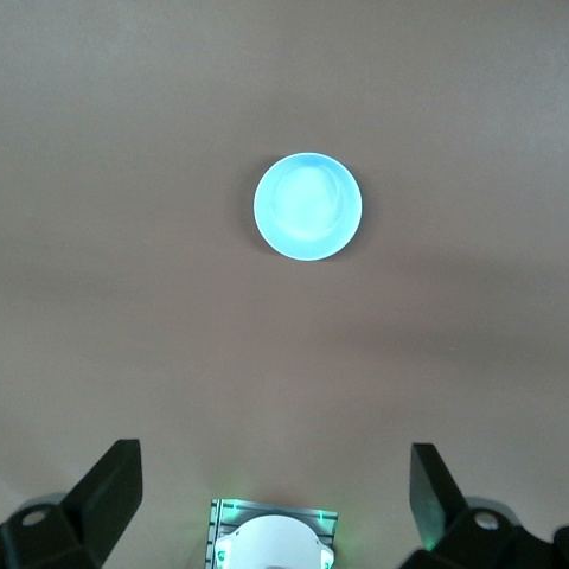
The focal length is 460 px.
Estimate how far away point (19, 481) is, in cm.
67.9
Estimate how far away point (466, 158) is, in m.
0.535
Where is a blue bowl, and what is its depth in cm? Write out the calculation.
Pixel: (308, 200)
Opposite edges: (307, 153), (307, 260)
Span in pixels = 260 - 153 = 107 px
True span ~ 12.0 cm
Distance from the camera = focal length * true span / span in pixels = 460 * 12.0 / 107 = 51.6 cm
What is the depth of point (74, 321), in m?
0.595
